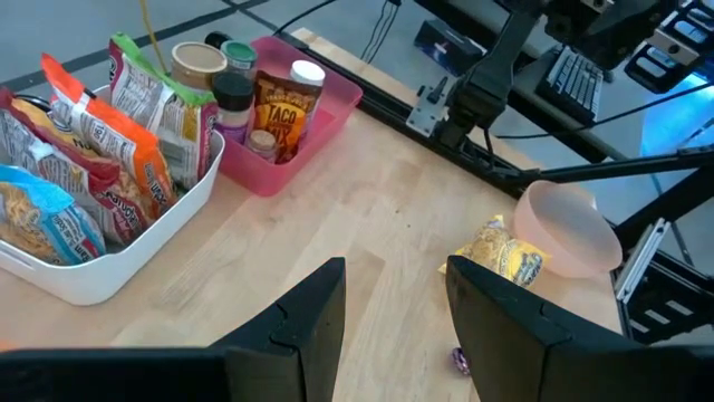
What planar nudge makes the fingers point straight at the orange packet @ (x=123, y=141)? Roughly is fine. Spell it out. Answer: two hundred millimetres left / five millimetres up
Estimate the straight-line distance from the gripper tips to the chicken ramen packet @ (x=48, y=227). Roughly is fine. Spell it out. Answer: two hundred forty-three millimetres
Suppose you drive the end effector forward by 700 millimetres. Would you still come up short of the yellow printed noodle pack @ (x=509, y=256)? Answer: no
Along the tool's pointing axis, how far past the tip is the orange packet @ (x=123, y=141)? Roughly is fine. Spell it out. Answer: one hundred eighty-nine millimetres
